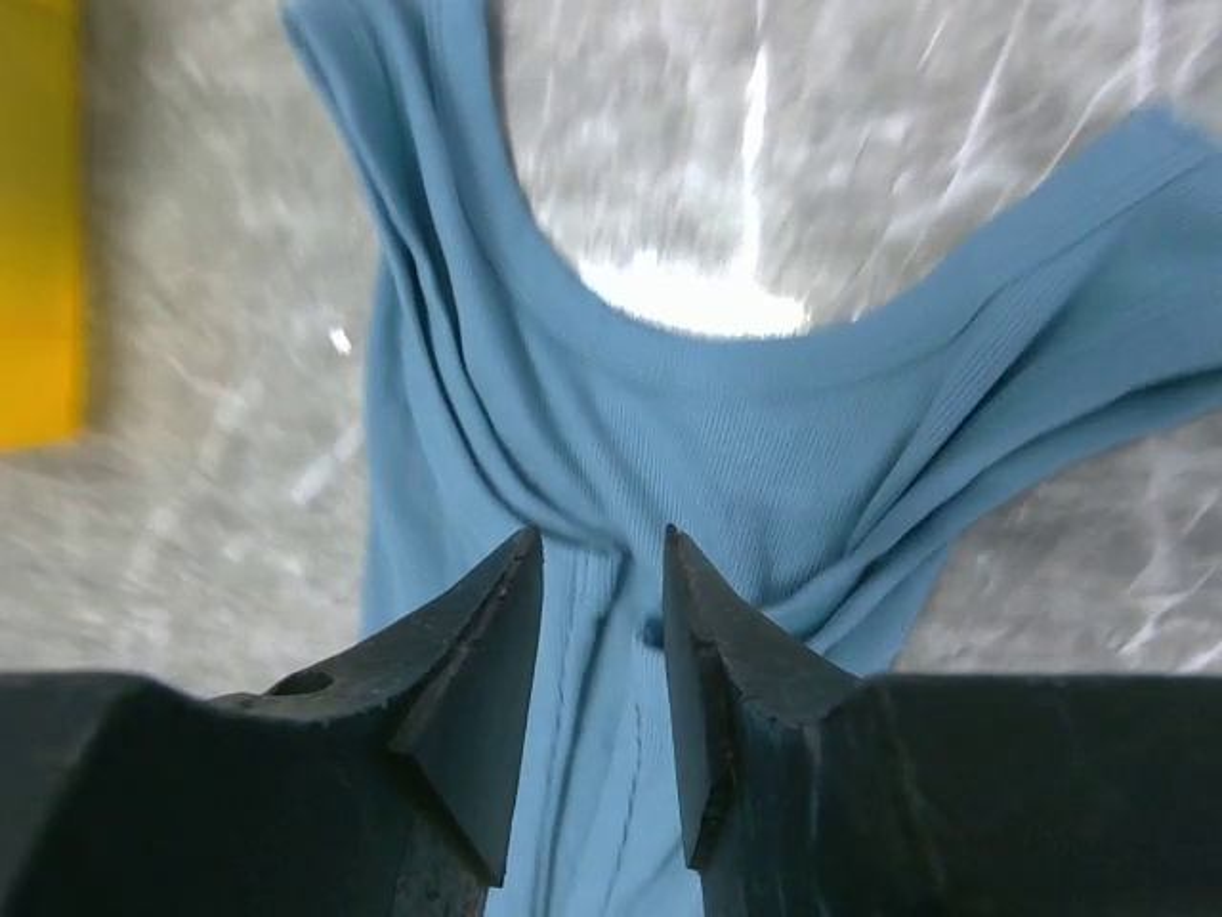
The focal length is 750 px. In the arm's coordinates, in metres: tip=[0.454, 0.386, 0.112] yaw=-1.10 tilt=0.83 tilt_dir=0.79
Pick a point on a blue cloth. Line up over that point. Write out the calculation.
Blue cloth: pixel (825, 459)
Going straight down, the gripper lands at: (706, 486)
Offset right in the picture ~ 0.036 m
Offset up in the picture ~ 0.010 m
Picture right, in the arm's axes = (cos(yaw), sin(yaw)) = (cos(-1.10), sin(-1.10)) = (0.454, -0.891)
Picture up, in the arm's axes = (-sin(yaw), cos(yaw)) = (0.891, 0.454)
Move = offset right * picture right + offset up * picture up = 0.036 * (0.454, -0.891) + 0.010 * (0.891, 0.454) = (0.025, -0.028) m
Target = tip + move = (0.454, 0.386) + (0.025, -0.028) = (0.479, 0.358) m
Distance to move = sqrt(0.025**2 + (-0.028)**2) = 0.038 m
Lined up to begin with (within 0.02 m)? 0.038 >= 0.02, so no
